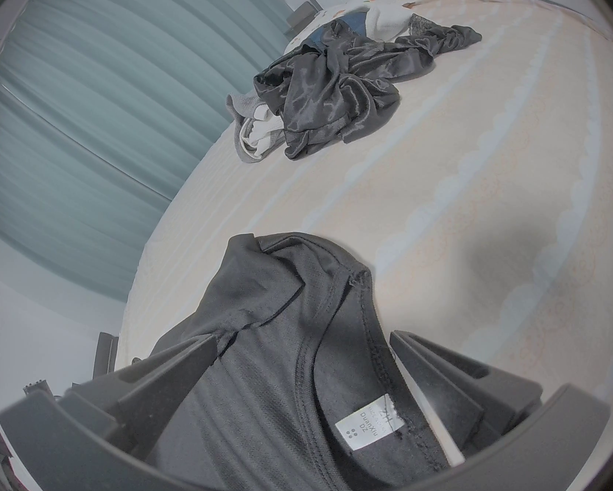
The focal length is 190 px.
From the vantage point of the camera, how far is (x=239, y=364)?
0.480 ft

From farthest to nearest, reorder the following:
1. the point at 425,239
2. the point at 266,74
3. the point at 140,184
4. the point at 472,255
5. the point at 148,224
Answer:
1. the point at 148,224
2. the point at 140,184
3. the point at 266,74
4. the point at 425,239
5. the point at 472,255

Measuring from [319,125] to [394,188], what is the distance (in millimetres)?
117

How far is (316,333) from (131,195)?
1818mm

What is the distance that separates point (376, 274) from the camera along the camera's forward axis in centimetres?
12.0

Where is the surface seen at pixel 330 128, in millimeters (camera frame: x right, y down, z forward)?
(27, -126, 186)

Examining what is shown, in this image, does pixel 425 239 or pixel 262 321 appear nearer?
pixel 425 239

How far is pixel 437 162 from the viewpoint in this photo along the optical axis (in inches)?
4.77

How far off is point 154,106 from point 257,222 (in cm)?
146.4

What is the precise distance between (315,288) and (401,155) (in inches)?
5.20

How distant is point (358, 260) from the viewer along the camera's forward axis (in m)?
0.13

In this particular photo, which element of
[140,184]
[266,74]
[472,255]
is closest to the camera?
[472,255]

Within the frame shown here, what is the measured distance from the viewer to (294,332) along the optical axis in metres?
0.13

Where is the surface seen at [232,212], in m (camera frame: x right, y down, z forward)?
(-0.120, -0.054, 0.295)

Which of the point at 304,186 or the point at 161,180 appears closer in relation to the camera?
the point at 304,186

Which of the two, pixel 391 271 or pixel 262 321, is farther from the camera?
pixel 262 321

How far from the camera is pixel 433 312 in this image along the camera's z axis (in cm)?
9.0

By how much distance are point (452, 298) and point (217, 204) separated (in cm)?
40.7

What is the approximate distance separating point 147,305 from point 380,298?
2.147 feet

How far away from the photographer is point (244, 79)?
1.01 metres

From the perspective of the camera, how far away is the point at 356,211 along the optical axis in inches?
5.89

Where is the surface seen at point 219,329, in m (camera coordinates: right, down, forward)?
(-0.083, 0.081, 0.164)

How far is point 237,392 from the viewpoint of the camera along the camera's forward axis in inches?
5.29
